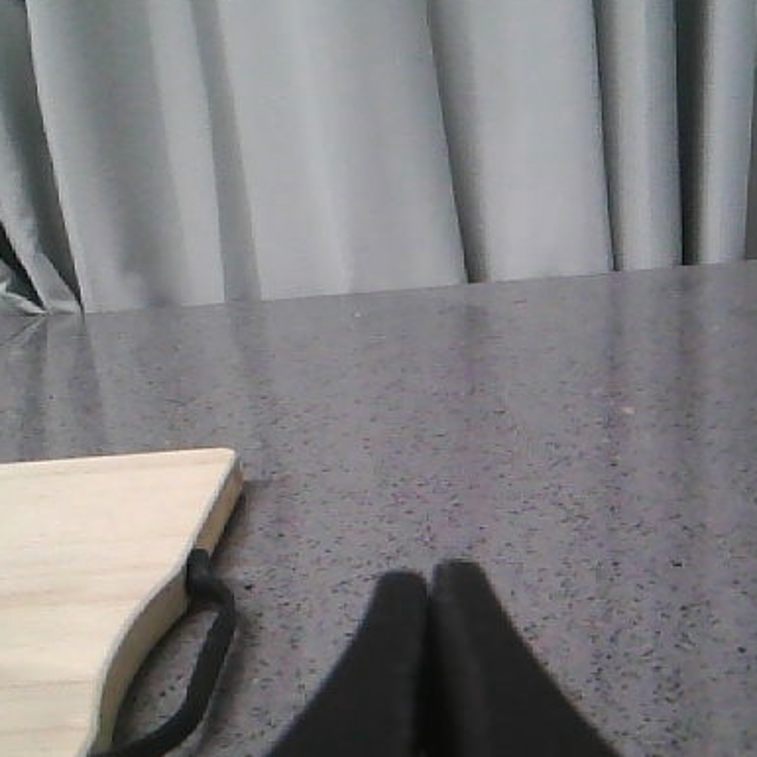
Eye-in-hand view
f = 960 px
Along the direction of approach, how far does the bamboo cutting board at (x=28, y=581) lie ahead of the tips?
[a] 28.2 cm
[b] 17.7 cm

b

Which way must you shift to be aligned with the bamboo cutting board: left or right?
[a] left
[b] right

a

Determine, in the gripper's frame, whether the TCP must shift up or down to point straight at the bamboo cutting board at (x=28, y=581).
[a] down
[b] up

a

